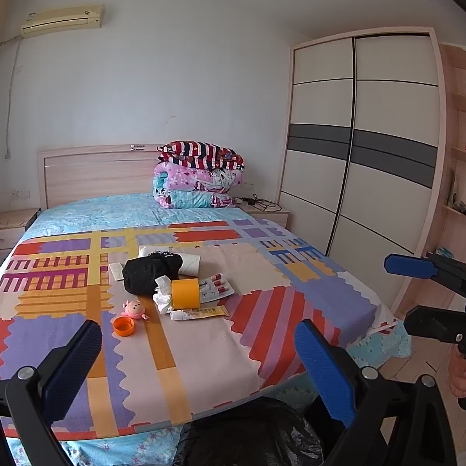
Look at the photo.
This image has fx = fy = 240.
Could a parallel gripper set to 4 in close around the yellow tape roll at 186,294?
Yes
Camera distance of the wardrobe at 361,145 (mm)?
Around 1476 mm
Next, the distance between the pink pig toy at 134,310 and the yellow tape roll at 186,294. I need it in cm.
Around 7.9 cm
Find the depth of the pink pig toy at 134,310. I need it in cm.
Around 33.0 cm
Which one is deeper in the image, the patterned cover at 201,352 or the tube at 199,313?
The tube
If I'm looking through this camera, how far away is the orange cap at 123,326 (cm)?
Around 32.4 cm
